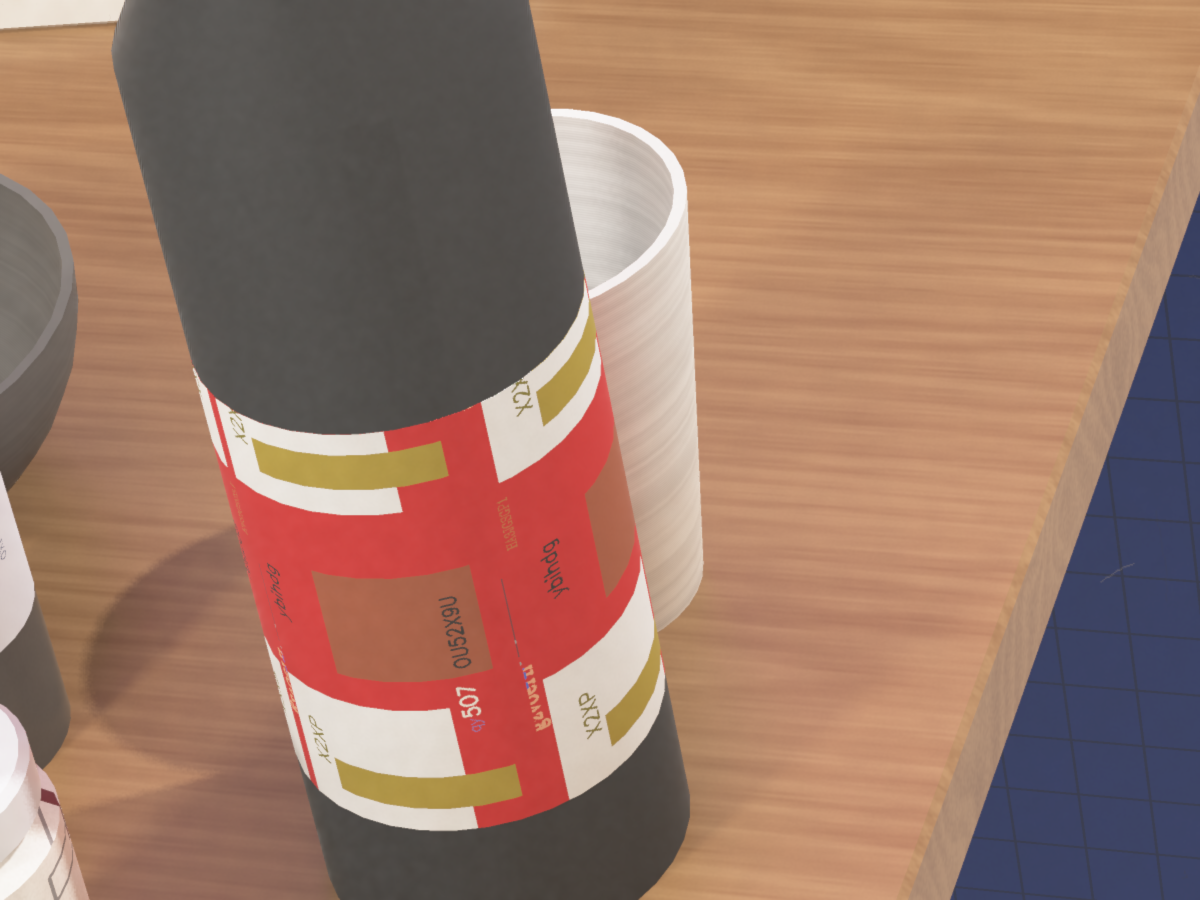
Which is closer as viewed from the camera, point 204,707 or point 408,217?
point 408,217

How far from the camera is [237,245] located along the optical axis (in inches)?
40.64

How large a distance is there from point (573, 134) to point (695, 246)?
0.149 m

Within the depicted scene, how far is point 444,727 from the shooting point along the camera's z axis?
43.60 inches

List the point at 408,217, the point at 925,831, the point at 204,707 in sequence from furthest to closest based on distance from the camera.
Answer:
the point at 204,707 → the point at 925,831 → the point at 408,217

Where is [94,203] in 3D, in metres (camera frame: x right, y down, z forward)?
(-0.144, -0.070, 1.420)

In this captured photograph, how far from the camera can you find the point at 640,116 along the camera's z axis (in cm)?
141.0

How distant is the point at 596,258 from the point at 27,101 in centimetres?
29.5

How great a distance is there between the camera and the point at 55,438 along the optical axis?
1.335 metres

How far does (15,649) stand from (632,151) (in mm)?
192

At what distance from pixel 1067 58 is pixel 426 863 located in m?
0.374

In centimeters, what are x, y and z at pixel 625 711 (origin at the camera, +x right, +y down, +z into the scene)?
(0.6, 5.9, 113.0)

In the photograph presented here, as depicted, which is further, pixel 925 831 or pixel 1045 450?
pixel 1045 450

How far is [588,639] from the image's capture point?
1110 millimetres

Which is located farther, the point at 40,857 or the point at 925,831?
the point at 925,831

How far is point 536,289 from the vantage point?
3.468ft

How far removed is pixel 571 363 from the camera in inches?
42.38

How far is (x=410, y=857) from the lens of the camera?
1.136 metres

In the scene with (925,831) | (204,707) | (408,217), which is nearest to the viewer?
(408,217)

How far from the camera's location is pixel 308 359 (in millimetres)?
1046

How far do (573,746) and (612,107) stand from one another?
33.7 cm

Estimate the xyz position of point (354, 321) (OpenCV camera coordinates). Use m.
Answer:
(-0.051, -0.027, 1.038)

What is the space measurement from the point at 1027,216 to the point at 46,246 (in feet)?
0.862
